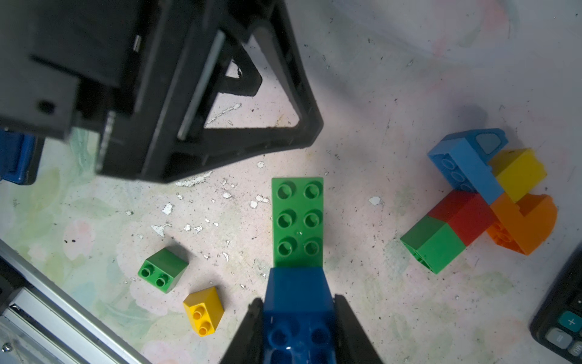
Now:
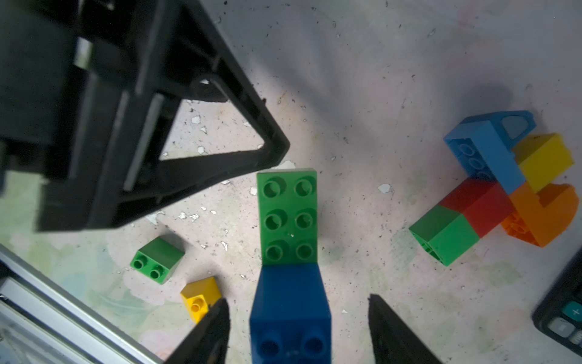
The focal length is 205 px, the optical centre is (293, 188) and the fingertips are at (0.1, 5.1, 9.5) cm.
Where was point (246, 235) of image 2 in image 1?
[246, 246]
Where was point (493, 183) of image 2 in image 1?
[474, 194]
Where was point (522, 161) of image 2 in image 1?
[499, 173]
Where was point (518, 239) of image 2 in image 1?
[506, 248]
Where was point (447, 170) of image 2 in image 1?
[433, 183]
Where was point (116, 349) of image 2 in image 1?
[119, 360]
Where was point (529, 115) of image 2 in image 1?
[500, 132]
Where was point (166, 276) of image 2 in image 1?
[170, 285]
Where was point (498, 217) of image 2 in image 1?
[481, 226]
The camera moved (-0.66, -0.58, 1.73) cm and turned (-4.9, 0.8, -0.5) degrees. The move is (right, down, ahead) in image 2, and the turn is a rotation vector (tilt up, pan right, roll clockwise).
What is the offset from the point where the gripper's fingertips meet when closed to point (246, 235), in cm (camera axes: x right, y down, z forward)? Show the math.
Match in image 1: (246, 246)
Lens distortion: small
With the camera's turn undone = (246, 246) rotated by (4.9, -0.8, 0.5) degrees = (244, 227)
Shift in y = 227 - 235 = -8 px, too small to triangulate
Depth: about 21.4 cm
Right of the camera: about -4.9 cm
Down from the camera: about 4.6 cm
Offset = (right, down, depth) - fingertips = (-4.9, 4.6, 21.4) - (0.1, 5.1, 9.5) = (-5.0, -0.5, 11.9) cm
Between the fingers? no
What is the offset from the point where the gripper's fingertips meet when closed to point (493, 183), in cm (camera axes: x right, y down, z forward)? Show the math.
Match in image 1: (474, 194)
Lens distortion: small
With the camera's turn undone = (474, 194) rotated by (4.9, -0.8, 0.5) degrees = (469, 178)
Shift in x = 469 - 493 = -24 px
Pixels from centre = 469 - 293 = 176 px
Depth = (focal length * move right - pixels from centre * move ahead) / shift = (205 * (-0.66) - 176 * 1.73) / (-24) = (-135.3 - 304.48) / (-24) = -439.78 / (-24) = 18.3 cm
Right of the camera = (x - centre x) * depth / focal length = (493 - 293) * 18.3 / 205 = 17.9 cm
Down from the camera = (y - centre y) * depth / focal length = (183 - 188) * 18.3 / 205 = -0.4 cm
Offset = (right, down, depth) - fingertips = (17.9, -0.4, 18.3) - (0.1, 5.1, 9.5) = (17.8, -5.5, 8.8) cm
Between the fingers? no
